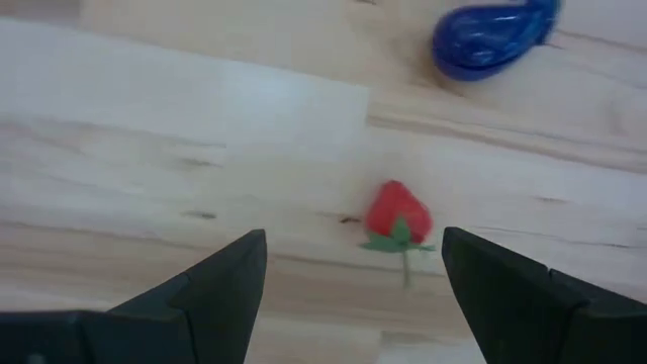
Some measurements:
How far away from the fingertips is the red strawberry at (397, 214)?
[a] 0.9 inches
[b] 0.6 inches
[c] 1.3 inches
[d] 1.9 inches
[d] 1.9 inches
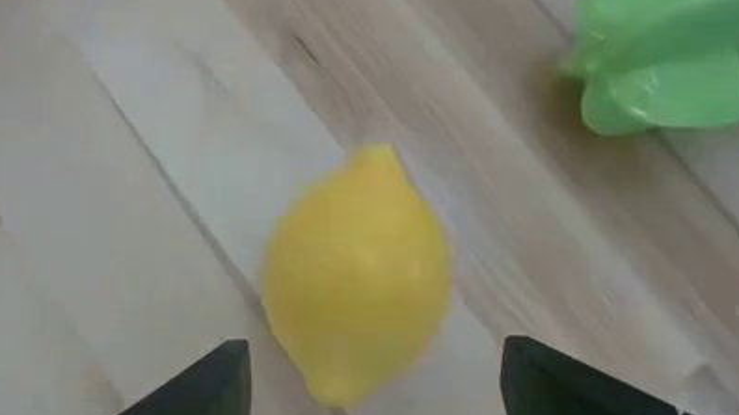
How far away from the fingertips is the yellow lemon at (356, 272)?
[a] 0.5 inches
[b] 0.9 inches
[b] 0.9 inches
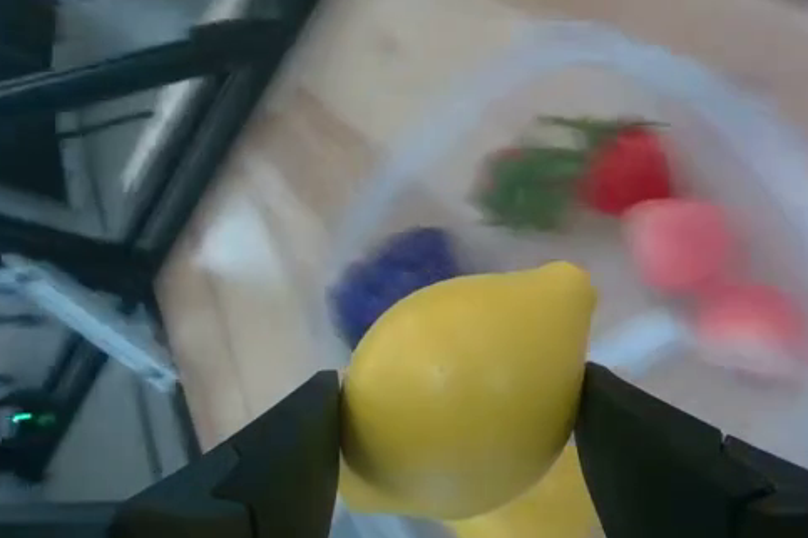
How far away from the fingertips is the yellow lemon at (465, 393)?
0.7 inches
